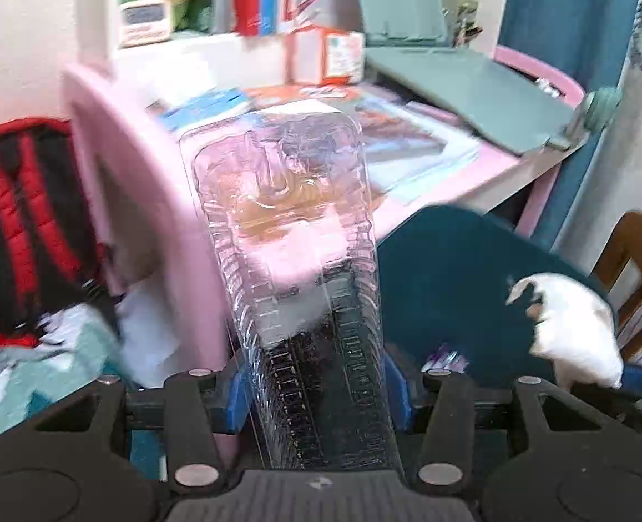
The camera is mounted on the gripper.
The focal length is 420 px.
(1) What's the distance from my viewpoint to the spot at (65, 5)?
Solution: 48.5 centimetres
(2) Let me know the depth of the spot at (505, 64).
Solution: 109.5 centimetres
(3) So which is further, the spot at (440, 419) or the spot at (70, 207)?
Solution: the spot at (70, 207)
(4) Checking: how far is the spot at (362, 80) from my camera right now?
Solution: 71.0 centimetres
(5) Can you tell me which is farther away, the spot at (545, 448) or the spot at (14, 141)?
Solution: the spot at (14, 141)
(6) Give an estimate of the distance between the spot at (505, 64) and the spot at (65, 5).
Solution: 118.2 centimetres
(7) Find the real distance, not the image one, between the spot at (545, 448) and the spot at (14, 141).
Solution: 72.6 centimetres
